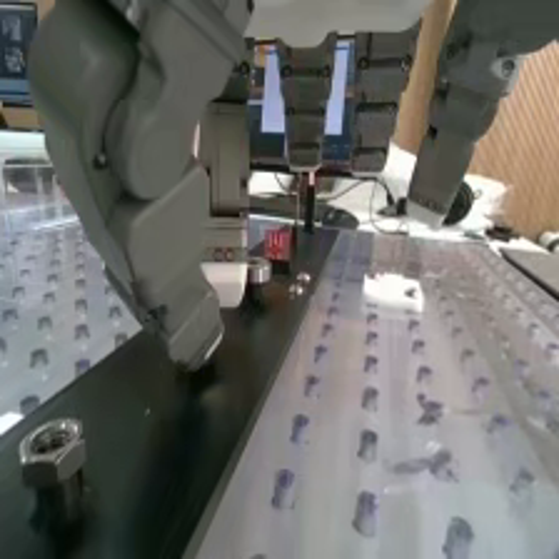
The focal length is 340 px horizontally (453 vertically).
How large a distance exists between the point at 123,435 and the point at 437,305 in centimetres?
20.1

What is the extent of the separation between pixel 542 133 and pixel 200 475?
2.80 meters

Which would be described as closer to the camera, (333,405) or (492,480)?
(492,480)

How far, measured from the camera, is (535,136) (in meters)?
2.20

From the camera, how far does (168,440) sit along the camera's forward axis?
0.11m

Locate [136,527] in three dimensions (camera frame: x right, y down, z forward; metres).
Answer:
(-0.035, 0.045, 0.081)

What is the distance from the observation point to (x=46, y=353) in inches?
6.17

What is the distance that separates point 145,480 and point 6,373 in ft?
0.31

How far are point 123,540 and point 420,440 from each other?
96 millimetres

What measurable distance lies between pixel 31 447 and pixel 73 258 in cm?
23.3

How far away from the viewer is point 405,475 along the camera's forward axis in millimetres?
108

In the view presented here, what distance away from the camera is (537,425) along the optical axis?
131 mm

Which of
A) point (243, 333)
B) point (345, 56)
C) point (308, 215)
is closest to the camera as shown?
point (243, 333)

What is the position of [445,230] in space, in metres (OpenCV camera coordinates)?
(0.419, -0.093, 0.880)

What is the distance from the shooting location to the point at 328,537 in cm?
8.9

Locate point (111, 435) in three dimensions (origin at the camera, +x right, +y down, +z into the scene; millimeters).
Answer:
(-53, 37, 106)

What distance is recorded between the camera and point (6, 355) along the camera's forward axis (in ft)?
0.51

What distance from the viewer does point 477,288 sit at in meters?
0.27

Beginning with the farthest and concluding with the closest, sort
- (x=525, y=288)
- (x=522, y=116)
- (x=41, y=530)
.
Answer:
(x=522, y=116) > (x=525, y=288) > (x=41, y=530)

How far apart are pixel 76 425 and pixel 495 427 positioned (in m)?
0.14

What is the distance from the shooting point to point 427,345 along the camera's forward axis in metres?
0.18

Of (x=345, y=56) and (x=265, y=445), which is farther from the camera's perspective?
(x=345, y=56)

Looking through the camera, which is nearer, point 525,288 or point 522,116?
point 525,288
